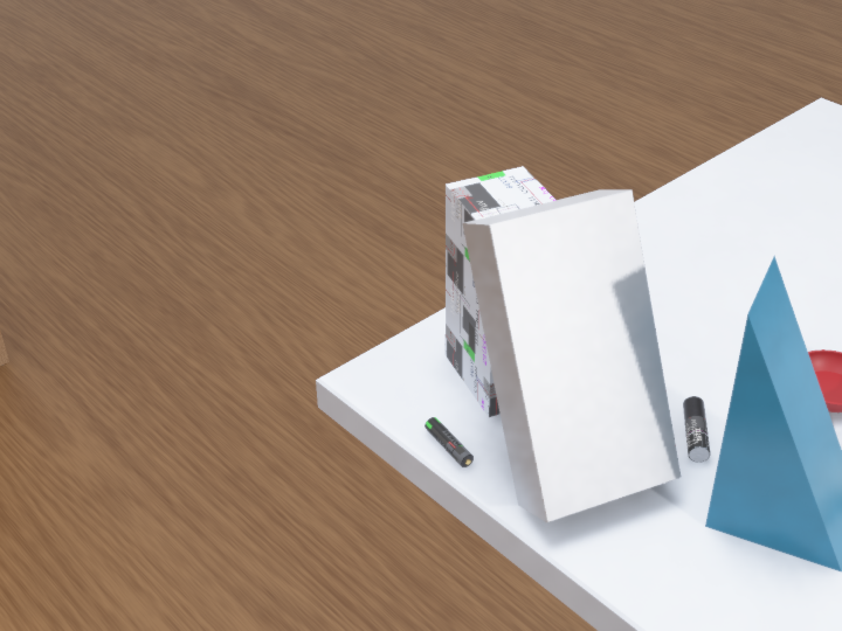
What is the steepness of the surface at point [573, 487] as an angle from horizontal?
61°
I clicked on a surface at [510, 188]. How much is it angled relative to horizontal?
0°
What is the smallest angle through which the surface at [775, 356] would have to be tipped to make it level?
64°
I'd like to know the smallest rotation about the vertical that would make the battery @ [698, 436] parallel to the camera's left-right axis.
84°
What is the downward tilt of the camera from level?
37°
